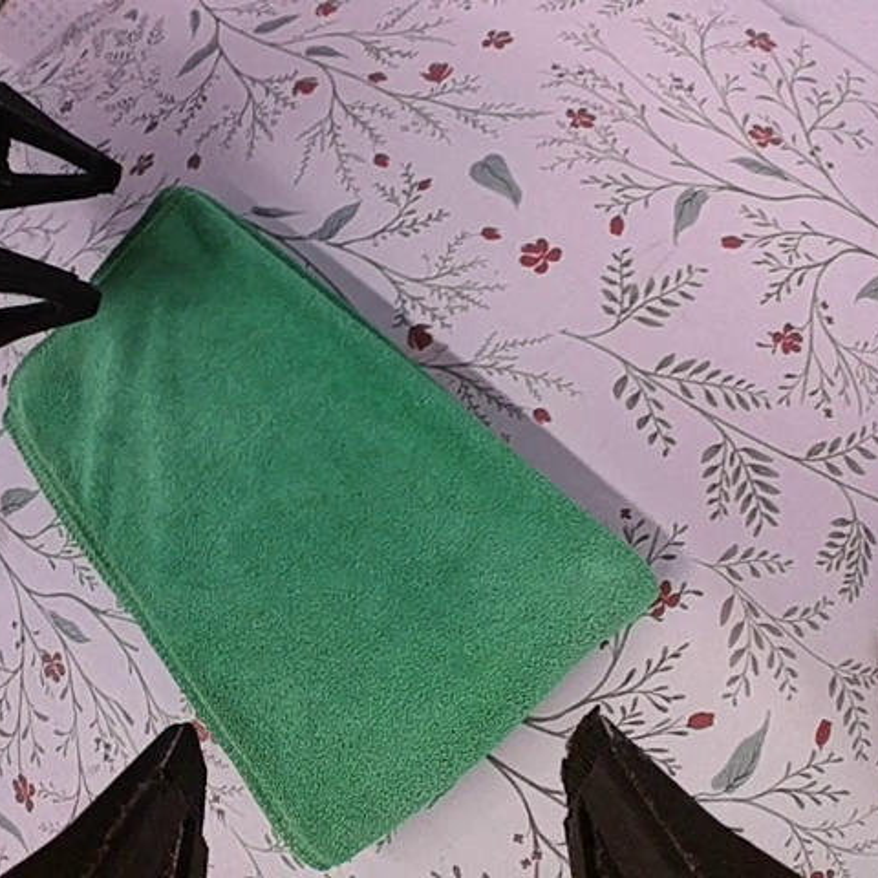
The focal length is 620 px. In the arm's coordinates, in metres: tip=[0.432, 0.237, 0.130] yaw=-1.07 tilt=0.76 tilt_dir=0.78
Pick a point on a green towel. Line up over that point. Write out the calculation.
Green towel: at (364, 589)
Where the gripper would land: (464, 683)
Offset right in the picture ~ -0.034 m
Offset up in the picture ~ 0.031 m
Picture right, in the arm's axes = (cos(yaw), sin(yaw)) = (cos(-1.07), sin(-1.07)) = (0.480, -0.877)
Picture up, in the arm's axes = (-sin(yaw), cos(yaw)) = (0.877, 0.480)
Move = offset right * picture right + offset up * picture up = -0.034 * (0.480, -0.877) + 0.031 * (0.877, 0.480) = (0.011, 0.045) m
New position = tip + move = (0.432, 0.237) + (0.011, 0.045) = (0.443, 0.282) m
Length of the move = sqrt(0.011**2 + 0.045**2) = 0.046 m
Lined up before the move (within 0.02 m)? 0.046 >= 0.02, so no
